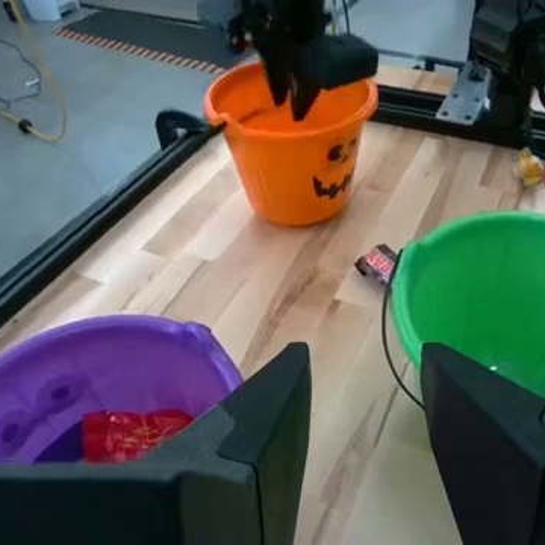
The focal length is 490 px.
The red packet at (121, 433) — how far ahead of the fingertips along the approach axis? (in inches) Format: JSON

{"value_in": 6.8}

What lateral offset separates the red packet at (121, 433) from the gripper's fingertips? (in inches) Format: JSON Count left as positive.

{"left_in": 5.7}

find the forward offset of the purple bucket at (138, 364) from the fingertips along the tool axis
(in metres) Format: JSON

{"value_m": 0.165}

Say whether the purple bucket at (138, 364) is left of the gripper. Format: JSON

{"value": true}

